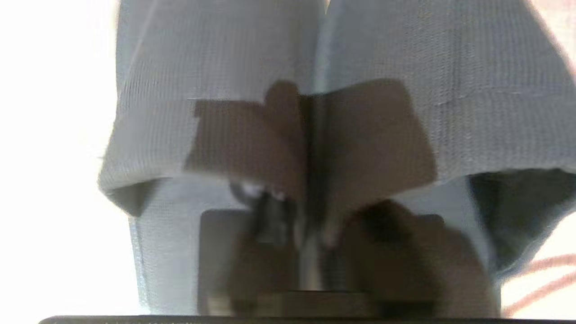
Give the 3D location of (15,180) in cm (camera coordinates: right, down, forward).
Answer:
(-14.1, 0.9, 14.8)

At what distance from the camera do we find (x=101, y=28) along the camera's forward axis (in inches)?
5.83

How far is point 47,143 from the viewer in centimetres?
14.5

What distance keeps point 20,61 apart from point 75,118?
0.040m

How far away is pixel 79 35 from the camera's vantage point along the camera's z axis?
0.485 feet

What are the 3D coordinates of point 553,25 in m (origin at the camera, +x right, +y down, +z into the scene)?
(0.139, -0.072, 0.154)

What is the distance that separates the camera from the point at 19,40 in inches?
5.77

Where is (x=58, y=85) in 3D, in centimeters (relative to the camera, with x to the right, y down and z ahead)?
(-11.8, -3.9, 14.6)

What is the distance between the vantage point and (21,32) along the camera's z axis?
147mm

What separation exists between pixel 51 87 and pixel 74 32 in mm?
31

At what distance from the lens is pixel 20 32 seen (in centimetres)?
14.7

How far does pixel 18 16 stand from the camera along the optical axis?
0.147 metres

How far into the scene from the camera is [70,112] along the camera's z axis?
0.146m

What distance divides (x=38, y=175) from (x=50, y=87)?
4.6 cm

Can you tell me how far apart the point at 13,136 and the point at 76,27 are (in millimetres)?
64

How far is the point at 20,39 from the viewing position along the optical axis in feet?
0.481
